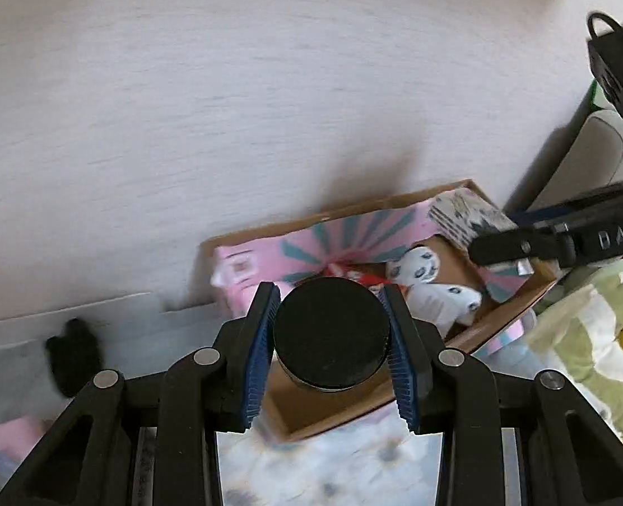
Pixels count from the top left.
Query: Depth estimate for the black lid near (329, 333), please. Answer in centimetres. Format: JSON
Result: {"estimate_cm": 10.4}
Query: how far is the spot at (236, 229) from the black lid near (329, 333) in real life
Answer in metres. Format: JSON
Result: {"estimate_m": 0.230}
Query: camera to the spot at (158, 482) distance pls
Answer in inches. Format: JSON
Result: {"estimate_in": 1.9}
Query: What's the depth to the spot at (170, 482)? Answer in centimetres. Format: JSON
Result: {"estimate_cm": 4.8}
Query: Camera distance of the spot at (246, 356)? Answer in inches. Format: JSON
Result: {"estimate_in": 3.4}
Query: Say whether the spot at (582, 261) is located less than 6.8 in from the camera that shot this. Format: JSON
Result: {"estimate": true}
